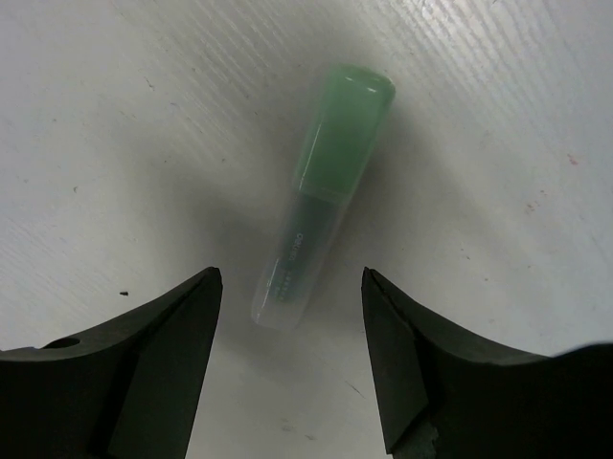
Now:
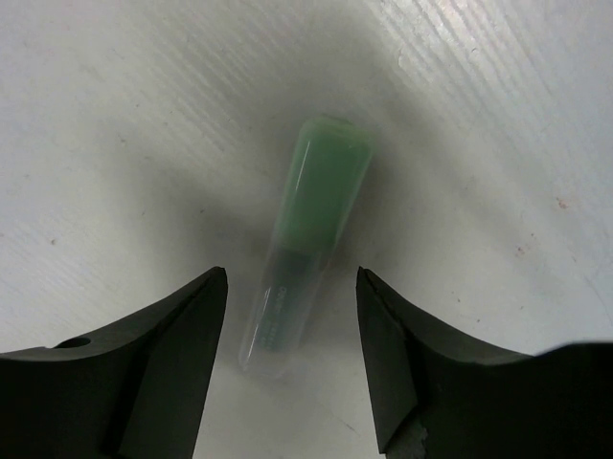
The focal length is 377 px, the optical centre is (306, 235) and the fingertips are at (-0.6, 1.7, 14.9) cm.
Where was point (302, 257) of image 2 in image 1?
[321, 202]
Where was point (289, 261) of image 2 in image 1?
[307, 206]
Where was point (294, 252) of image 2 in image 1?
[313, 198]
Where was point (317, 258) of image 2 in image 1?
[335, 205]
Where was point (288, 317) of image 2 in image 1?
[305, 264]
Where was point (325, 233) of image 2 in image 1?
[343, 178]
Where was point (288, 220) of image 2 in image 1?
[309, 162]
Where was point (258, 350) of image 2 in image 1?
[271, 301]
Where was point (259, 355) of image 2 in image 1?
[271, 306]
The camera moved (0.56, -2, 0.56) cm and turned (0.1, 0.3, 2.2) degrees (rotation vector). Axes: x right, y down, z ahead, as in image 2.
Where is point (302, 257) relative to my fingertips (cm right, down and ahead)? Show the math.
Same point in image 1: (321, 202)
Lens distortion: small
Without the rotation = (321, 202) rotated by (-0.1, -0.3, -2.2) degrees = (318, 202)
Disparity in y = 202 - 257 = -55 px
Pixels from centre = 202 - 235 = -33 px
Depth = (focal length * move down - pixels from centre * move ahead) / disparity = (377 * (-2) - (-33) * 0.56) / (-55) = (-754 - (-18.48)) / (-55) = -735.52 / (-55) = 13.4 cm
Right of the camera = (x - centre x) * depth / focal length = (302 - 306) * 13.4 / 377 = -0.1 cm
Down from the camera = (y - centre y) * depth / focal length = (257 - 235) * 13.4 / 377 = 0.8 cm
From the fingertips = (right, down, depth) - fingertips = (-0.1, 0.8, 13.4) - (-0.6, 1.7, 14.9) = (0.5, -0.9, -1.5) cm
Is that point where the fingertips would close? maybe
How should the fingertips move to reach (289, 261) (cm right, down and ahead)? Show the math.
Same point in image 1: (307, 206)
Lens distortion: small
Without the rotation = (307, 206) rotated by (-0.1, -0.3, -2.2) degrees = (304, 207)
Disparity in y = 207 - 261 = -54 px
Pixels from centre = 207 - 235 = -28 px
Depth = (focal length * move down - pixels from centre * move ahead) / disparity = (377 * (-2) - (-28) * 0.56) / (-54) = (-754 - (-15.68)) / (-54) = -738.32 / (-54) = 13.7 cm
Right of the camera = (x - centre x) * depth / focal length = (289 - 306) * 13.7 / 377 = -0.6 cm
Down from the camera = (y - centre y) * depth / focal length = (261 - 235) * 13.7 / 377 = 0.9 cm
From the fingertips = (right, down, depth) - fingertips = (-0.6, 0.9, 13.7) - (-0.6, 1.7, 14.9) = (0.0, -0.8, -1.2) cm
Is that point where the fingertips would close? maybe
